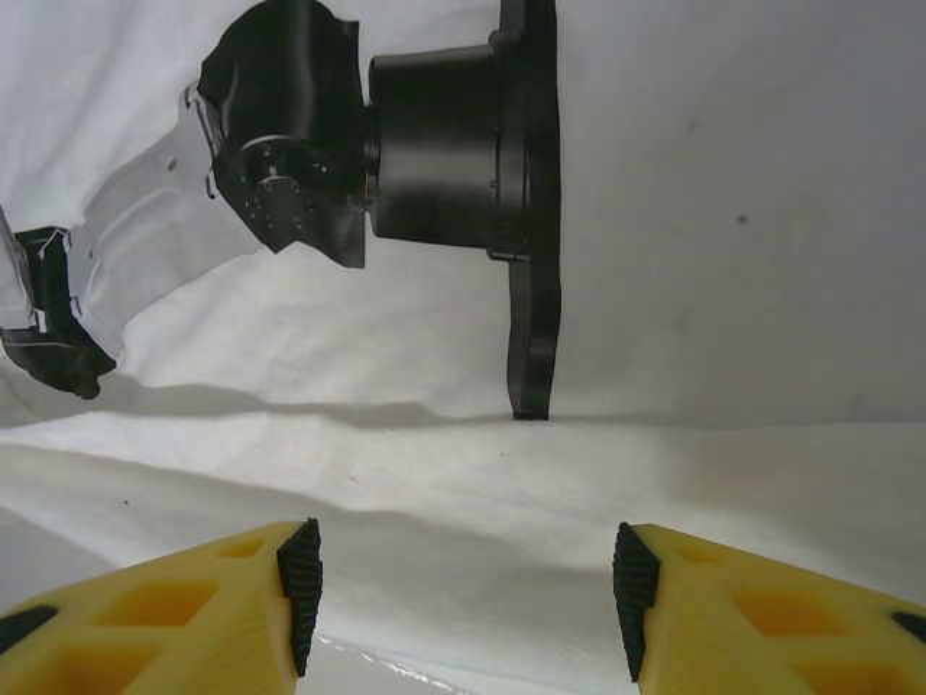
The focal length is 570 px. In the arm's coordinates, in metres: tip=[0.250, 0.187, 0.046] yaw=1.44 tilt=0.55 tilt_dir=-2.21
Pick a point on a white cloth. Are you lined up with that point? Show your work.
White cloth: at (744, 138)
Spot straight below the gripper: (537, 479)
Offset right in the image ~ 0.034 m
Offset up in the image ~ 0.066 m
Image right, in the arm's axes = (cos(yaw), sin(yaw)) = (cos(1.44), sin(1.44)) = (0.130, 0.991)
Image up, in the arm's axes = (-sin(yaw), cos(yaw)) = (-0.991, 0.130)
Move = offset right * image right + offset up * image up = 0.034 * (0.130, 0.991) + 0.066 * (-0.991, 0.130) = (-0.061, 0.042) m
Goal = tip + move = (0.250, 0.187) + (-0.061, 0.042) = (0.189, 0.229) m
Distance to move = sqrt((-0.061)**2 + 0.042**2) = 0.074 m
Lined up (within 0.02 m)? 0.074 >= 0.02, so no
